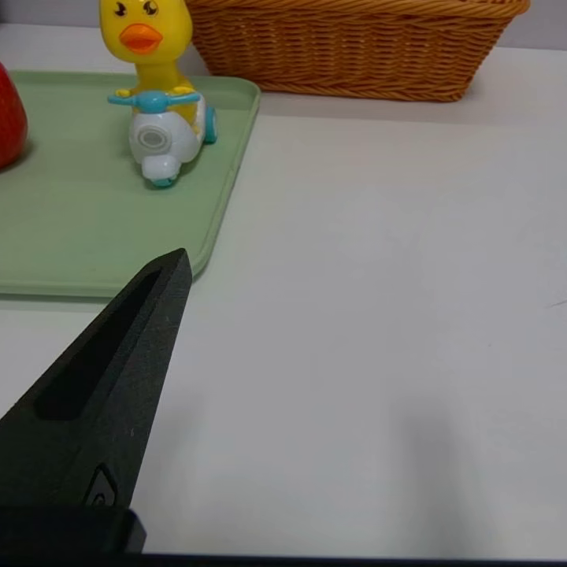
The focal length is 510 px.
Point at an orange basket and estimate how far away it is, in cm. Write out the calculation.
Location: (400, 50)
Edge pixels: (198, 50), (489, 50)
Span in pixels = 489 - 198 = 291 px
True span: about 23.7 cm
Distance from the camera = focal length * true span / span in pixels = 510 * 23.7 / 291 = 41.5 cm
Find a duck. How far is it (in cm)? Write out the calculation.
Location: (144, 24)
Edge pixels: (107, 48), (186, 46)
Span in pixels = sqrt((186 - 107)^2 + (48 - 46)^2) = 79 px
True span: about 4.4 cm
Distance from the camera = focal length * true span / span in pixels = 510 * 4.4 / 79 = 28.4 cm
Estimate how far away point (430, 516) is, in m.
0.185
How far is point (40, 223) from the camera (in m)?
0.301
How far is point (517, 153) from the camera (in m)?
0.385
